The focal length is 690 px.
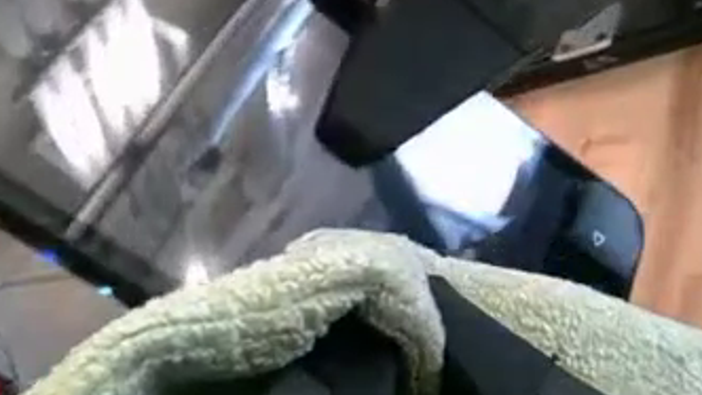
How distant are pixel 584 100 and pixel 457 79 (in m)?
0.41

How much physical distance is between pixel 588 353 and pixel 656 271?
0.963 ft

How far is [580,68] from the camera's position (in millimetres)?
551

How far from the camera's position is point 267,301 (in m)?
0.07

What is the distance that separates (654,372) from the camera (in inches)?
3.76

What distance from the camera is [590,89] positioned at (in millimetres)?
522

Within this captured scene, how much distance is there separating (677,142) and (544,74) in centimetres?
17.3

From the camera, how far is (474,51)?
0.14 metres

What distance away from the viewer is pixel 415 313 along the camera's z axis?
0.08 metres

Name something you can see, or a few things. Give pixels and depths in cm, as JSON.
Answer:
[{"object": "cloth", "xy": [341, 286], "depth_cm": 7.5}]

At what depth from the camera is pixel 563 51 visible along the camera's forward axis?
0.56 m

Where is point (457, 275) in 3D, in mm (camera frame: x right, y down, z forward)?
(15, 11, 99)

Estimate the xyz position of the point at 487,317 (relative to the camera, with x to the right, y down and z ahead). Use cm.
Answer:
(1.7, 1.5, 8.8)

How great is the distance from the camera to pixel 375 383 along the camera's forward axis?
7.0 centimetres

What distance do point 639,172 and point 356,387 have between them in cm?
39.9
